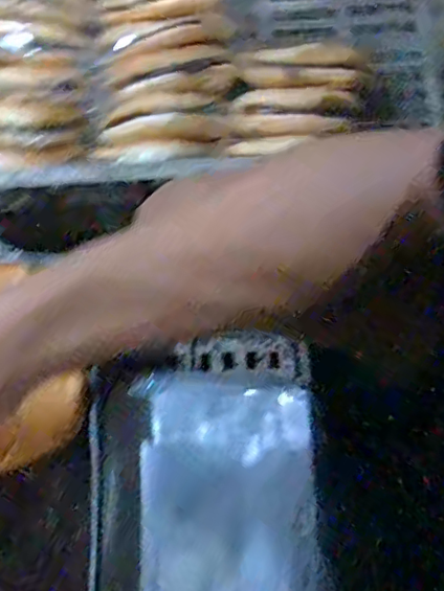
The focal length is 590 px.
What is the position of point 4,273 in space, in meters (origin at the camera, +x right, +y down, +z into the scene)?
(-0.174, -0.018, 0.469)

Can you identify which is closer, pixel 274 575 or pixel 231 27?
pixel 274 575

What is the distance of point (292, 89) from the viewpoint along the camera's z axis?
1.963 ft

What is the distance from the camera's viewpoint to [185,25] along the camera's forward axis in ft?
2.060

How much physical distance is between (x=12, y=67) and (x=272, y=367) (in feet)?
1.396

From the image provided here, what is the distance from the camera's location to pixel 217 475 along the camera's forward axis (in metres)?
0.513

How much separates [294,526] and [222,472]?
7.0 centimetres

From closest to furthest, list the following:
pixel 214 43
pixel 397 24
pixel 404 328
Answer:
1. pixel 404 328
2. pixel 214 43
3. pixel 397 24

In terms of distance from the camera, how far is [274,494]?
50.7cm

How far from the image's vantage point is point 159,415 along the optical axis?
20.33 inches

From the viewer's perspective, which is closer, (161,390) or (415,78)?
(161,390)

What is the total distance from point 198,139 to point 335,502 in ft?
1.170

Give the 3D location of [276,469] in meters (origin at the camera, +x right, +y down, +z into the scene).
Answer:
(0.045, 0.140, 0.510)

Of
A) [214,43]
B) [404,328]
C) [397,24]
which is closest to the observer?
[404,328]

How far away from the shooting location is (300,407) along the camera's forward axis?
0.512 m

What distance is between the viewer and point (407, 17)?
2.300 feet

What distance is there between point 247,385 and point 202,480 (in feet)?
0.281

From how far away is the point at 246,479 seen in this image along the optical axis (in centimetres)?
51.1

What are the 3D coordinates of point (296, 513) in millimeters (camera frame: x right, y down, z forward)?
(59, 172, 503)

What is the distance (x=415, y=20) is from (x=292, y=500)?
567mm

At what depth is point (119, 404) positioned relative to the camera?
1.682 ft

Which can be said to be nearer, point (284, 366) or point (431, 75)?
point (284, 366)

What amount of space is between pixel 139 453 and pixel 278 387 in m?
0.128
